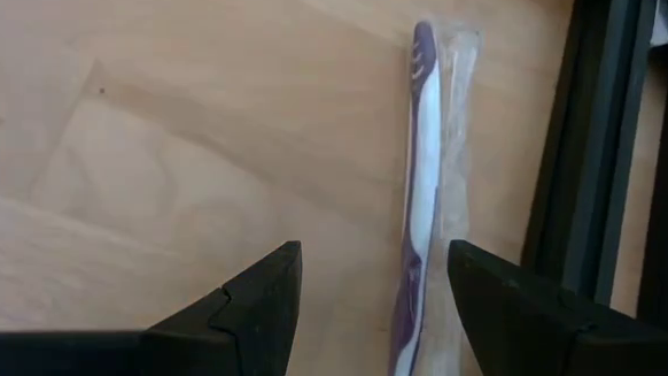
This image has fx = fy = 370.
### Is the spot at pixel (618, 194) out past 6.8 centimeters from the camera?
Yes

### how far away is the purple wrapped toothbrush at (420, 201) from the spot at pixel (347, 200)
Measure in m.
About 0.024 meters

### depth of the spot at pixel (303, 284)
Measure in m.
About 0.115 meters

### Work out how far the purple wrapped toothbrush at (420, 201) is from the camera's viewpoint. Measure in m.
About 0.120 meters

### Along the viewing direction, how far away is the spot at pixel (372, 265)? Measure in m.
About 0.120 meters

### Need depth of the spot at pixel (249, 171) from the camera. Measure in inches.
About 4.6 inches

